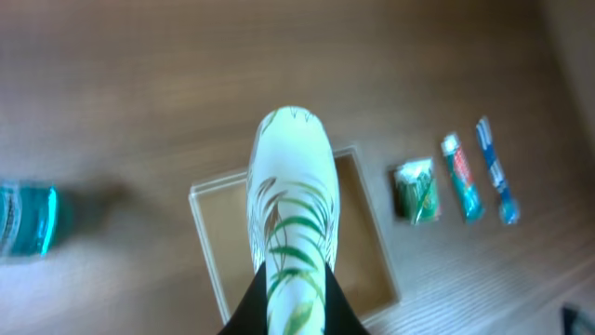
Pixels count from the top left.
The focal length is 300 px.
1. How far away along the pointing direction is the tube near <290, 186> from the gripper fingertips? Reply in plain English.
The tube near <290, 186> lies ahead of the gripper tips, along the gripper axis, by 1.2 inches.
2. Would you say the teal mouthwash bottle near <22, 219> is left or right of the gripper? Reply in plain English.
Horizontally, the teal mouthwash bottle near <22, 219> is offset from the gripper to the left.
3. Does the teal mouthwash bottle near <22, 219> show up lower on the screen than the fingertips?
Nope.
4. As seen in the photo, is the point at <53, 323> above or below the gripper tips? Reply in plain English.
In the photo, the point at <53, 323> is below the gripper tips.
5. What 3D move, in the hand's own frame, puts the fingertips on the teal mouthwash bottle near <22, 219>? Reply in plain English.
Using the gripper's own axes, the move from the fingertips to the teal mouthwash bottle near <22, 219> is 9.9 inches left, 3.5 inches down and 6.0 inches forward.
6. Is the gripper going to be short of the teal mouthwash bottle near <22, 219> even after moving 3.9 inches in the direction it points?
yep
